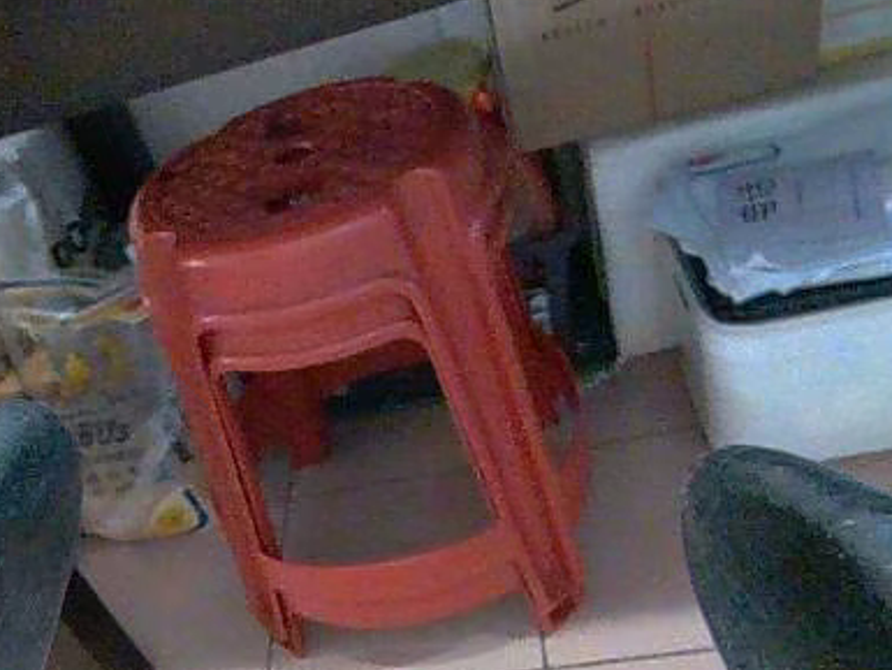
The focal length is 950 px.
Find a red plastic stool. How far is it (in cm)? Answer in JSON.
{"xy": [323, 235], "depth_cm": 68.3}
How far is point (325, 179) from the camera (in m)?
0.739
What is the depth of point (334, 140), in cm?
79.4
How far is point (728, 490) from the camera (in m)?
0.091
